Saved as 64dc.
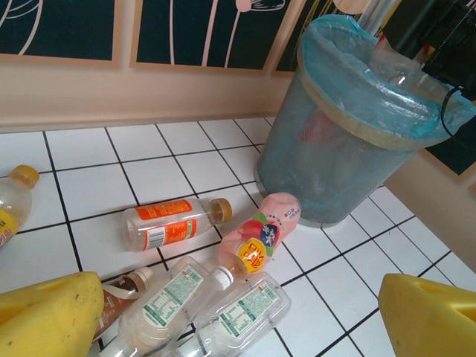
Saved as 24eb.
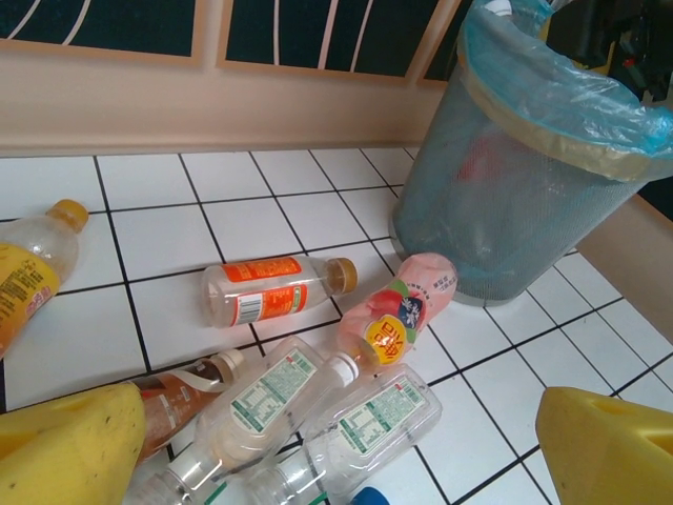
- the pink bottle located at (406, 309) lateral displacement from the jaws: 3 in right
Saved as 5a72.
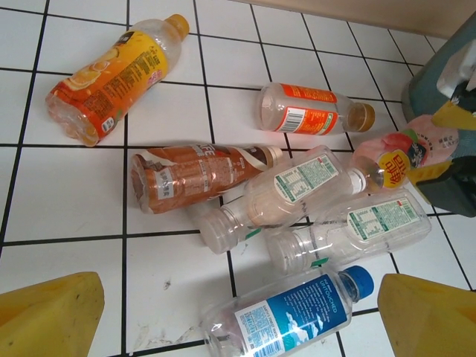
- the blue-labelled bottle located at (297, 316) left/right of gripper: right
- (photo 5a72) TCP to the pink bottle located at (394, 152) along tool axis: 10 in
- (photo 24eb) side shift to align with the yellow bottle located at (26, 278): 9 in left
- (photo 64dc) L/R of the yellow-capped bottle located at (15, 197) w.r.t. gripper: left
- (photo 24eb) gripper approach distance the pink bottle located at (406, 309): 11 in
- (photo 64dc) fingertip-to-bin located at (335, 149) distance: 14 in
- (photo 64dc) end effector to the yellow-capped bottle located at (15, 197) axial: 9 in
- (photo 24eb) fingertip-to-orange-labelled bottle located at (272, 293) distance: 12 in
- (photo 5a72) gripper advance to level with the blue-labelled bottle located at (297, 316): 4 in
